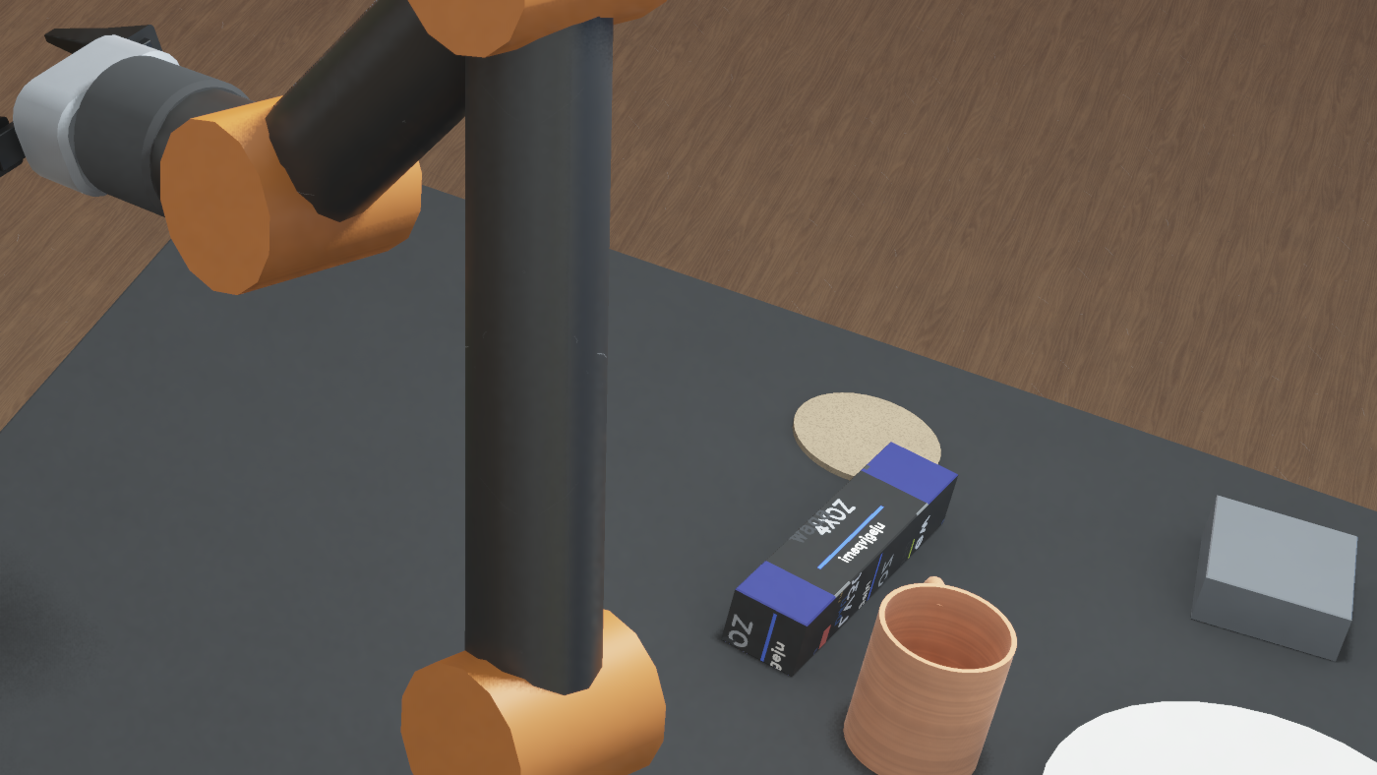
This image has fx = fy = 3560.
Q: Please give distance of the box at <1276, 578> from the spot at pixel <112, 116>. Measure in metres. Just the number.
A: 0.77
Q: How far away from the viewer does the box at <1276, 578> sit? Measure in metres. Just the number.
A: 2.13
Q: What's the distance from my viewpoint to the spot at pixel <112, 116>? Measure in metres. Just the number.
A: 1.79
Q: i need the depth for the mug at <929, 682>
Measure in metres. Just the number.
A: 1.91
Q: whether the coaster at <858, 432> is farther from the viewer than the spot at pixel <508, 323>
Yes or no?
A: yes
